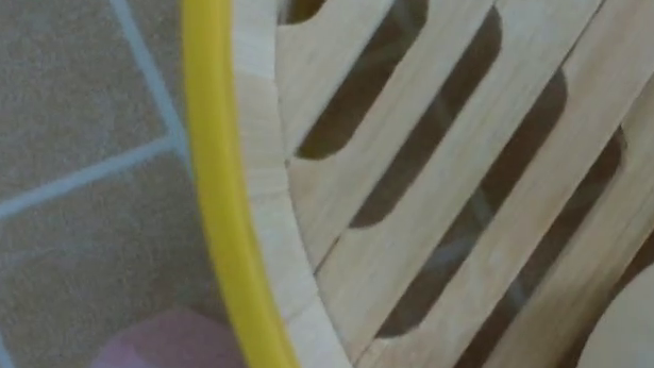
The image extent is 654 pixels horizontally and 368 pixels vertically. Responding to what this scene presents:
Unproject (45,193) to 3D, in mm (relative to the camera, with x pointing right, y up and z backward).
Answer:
(-53, -2, -190)

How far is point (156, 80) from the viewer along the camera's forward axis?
0.614 ft

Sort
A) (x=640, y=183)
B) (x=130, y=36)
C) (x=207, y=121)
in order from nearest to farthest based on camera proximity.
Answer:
(x=207, y=121) < (x=640, y=183) < (x=130, y=36)

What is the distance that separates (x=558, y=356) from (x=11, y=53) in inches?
4.64

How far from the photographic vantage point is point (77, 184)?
7.46 inches

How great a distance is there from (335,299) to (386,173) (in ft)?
0.067

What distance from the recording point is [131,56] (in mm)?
187

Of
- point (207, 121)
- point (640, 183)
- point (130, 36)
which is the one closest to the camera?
point (207, 121)

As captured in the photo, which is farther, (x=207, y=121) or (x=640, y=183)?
(x=640, y=183)

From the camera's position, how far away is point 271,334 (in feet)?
0.384

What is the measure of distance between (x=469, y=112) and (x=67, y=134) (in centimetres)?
8.4

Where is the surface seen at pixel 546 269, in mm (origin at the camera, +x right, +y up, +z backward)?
(33, -13, -143)

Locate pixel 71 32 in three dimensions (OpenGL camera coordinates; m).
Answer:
(-0.047, 0.028, -0.189)

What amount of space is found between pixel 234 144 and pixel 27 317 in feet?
0.297

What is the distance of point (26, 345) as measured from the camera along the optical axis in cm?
19.1

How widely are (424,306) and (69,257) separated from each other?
0.253 feet

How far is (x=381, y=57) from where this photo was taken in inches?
5.75

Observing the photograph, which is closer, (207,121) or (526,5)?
(207,121)

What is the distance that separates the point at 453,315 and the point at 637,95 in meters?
0.043

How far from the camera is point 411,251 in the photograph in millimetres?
144

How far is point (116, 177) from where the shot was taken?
0.189 metres

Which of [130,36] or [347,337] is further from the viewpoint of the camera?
[130,36]

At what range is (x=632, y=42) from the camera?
14.3 cm
